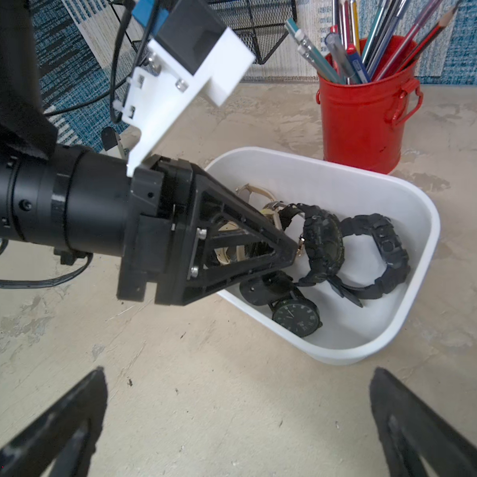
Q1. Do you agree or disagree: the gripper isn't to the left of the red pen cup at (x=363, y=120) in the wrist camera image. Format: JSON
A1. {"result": "disagree"}

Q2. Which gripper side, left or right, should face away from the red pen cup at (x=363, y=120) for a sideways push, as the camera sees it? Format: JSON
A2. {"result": "left"}

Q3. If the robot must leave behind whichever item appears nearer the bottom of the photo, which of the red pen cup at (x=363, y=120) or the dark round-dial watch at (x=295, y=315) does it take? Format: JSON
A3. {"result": "the red pen cup"}

